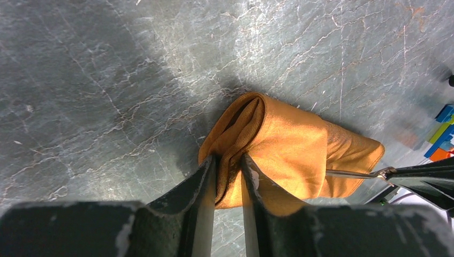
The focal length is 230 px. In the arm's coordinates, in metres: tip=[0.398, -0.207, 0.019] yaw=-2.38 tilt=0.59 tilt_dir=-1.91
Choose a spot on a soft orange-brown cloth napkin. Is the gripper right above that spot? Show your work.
Soft orange-brown cloth napkin: pixel (297, 145)
Going straight down, the gripper lands at: (227, 158)
Gap right in the picture ≈ 0.052 m
Gap up in the picture ≈ -0.005 m, ignoring height (the point only appears above the landing spot because of the viewpoint)
Picture right, in the arm's axes = (cos(yaw), sin(yaw)) = (cos(-2.38), sin(-2.38)) = (-0.724, -0.690)
Picture up, in the arm's axes = (-sin(yaw), cos(yaw)) = (0.690, -0.724)
Move = gap right * picture right + gap up * picture up = 0.052 * (-0.724, -0.690) + (-0.005) * (0.690, -0.724) = (-0.041, -0.032) m
New position = tip + move = (0.398, -0.207) + (-0.041, -0.032) = (0.357, -0.239) m
Distance to move = sqrt((-0.041)^2 + (-0.032)^2) = 0.052 m
Lined up (within 0.02 m)? 0.052 >= 0.02, so no
